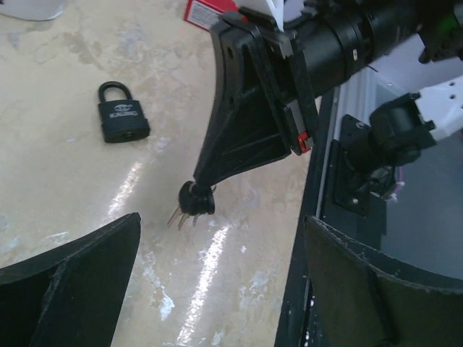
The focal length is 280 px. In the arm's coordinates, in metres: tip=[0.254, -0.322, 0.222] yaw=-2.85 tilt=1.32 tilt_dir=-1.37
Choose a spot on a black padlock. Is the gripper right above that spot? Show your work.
Black padlock: at (124, 121)
Spot straight below the gripper: (165, 273)
Error right in the image ≈ -0.074 m
Error up in the image ≈ 0.170 m
Image right, in the arm's axes = (cos(yaw), sin(yaw)) = (cos(-2.85), sin(-2.85)) = (-0.958, -0.287)
Image up, in the arm's axes = (-sin(yaw), cos(yaw)) = (0.287, -0.958)
Move = error right × image right + error up × image up = -0.074 × (-0.958, -0.287) + 0.170 × (0.287, -0.958) = (0.120, -0.142) m
New position = tip + move = (0.254, -0.322) + (0.120, -0.142) = (0.374, -0.464) m
Length of the move = √(0.120² + (-0.142)²) = 0.186 m
Lined up (within 0.02 m)? 0.186 ≥ 0.02, so no
